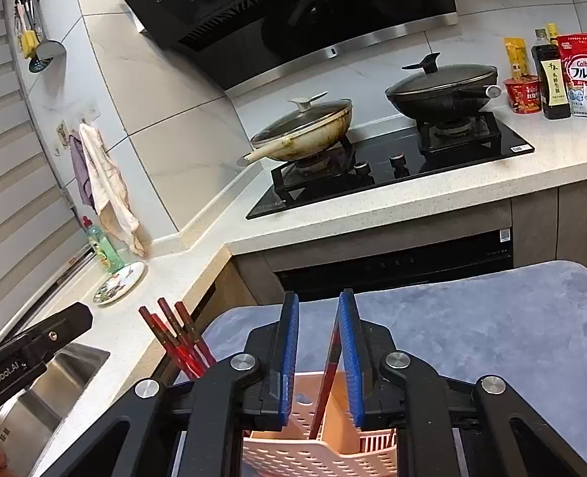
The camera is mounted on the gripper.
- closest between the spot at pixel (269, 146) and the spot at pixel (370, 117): The spot at pixel (269, 146)
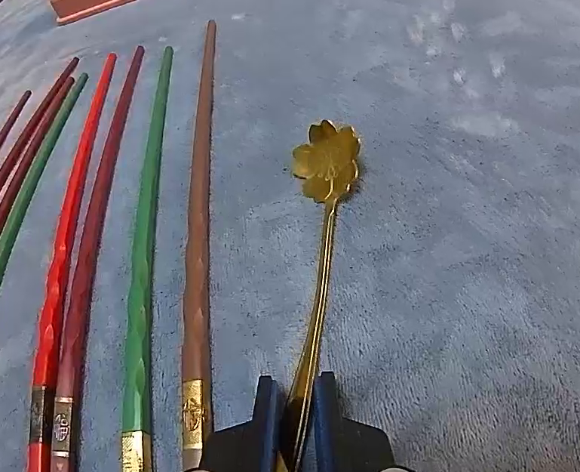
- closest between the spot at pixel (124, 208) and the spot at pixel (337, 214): The spot at pixel (337, 214)
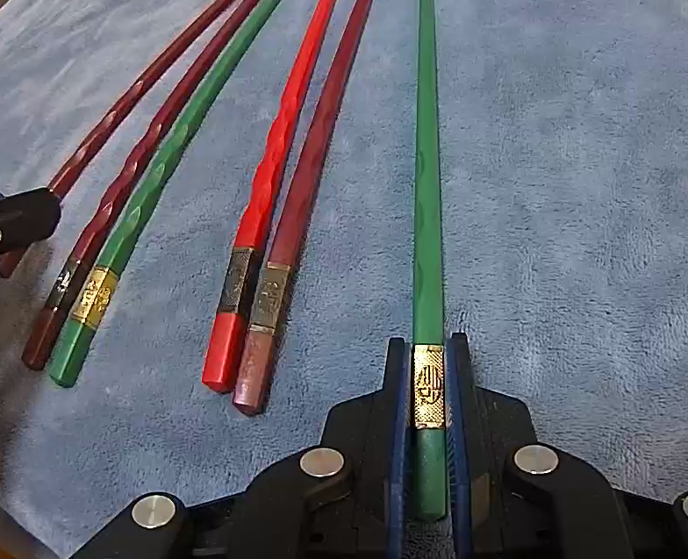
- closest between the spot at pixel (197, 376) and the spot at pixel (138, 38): The spot at pixel (197, 376)
